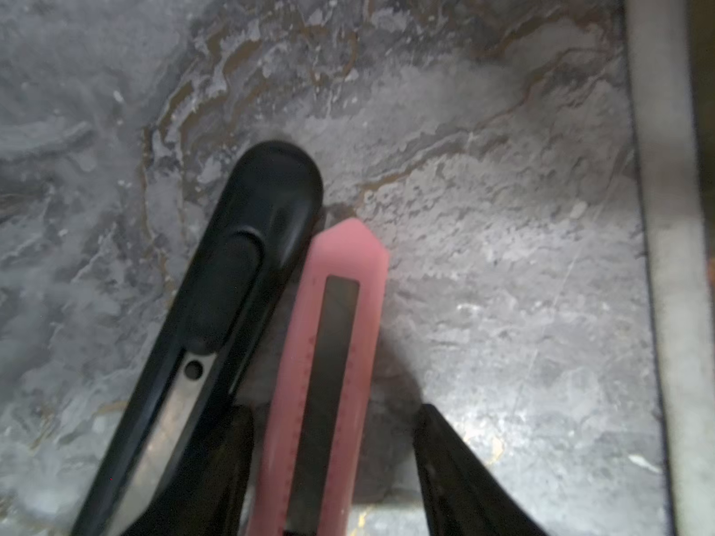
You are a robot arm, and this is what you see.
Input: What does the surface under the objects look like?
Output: It is a grey, marble-patterned surface with brownish veins.
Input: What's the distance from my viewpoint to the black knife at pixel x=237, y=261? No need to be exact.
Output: 79mm.
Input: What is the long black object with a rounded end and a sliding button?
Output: It is a black utility knife.
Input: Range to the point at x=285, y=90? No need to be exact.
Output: 87mm.
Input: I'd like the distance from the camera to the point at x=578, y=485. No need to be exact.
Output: 100mm.
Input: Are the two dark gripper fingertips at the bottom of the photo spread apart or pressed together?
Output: Spread apart
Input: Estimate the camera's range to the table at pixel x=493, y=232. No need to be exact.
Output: 94mm.
